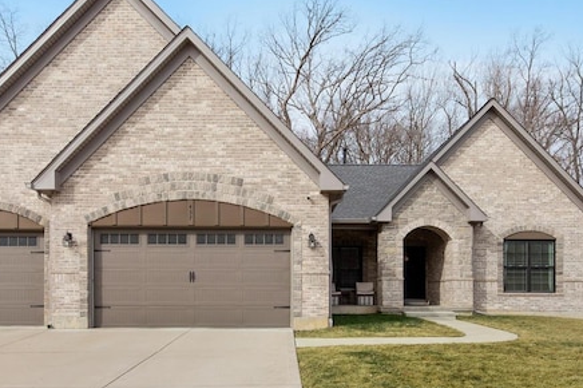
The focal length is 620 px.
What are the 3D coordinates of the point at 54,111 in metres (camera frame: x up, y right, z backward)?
(2.24, -6.46, -16.67)

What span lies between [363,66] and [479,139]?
18854 mm

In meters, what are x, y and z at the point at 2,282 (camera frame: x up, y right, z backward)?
(-2.29, -7.46, -15.73)

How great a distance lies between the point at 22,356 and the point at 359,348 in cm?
638

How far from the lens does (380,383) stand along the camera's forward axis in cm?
903

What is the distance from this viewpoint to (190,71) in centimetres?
1518

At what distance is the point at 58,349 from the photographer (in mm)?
12148

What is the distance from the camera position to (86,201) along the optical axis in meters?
15.0

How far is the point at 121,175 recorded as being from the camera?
15.1 metres

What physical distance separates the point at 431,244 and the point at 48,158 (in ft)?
43.0

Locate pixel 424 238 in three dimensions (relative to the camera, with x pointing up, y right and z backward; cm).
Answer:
(-159, 472, -2258)

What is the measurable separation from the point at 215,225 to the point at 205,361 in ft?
15.8

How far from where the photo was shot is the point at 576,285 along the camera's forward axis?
2172cm

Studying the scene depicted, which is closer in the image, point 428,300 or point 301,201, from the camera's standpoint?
point 301,201

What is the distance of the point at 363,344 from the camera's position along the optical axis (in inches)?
502

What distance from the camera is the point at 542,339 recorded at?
14382mm

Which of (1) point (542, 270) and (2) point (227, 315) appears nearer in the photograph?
(2) point (227, 315)

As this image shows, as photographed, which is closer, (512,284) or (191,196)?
(191,196)

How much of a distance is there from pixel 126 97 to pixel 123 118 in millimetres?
574

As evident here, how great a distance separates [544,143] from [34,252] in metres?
35.5

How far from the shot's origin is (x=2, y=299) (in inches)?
617
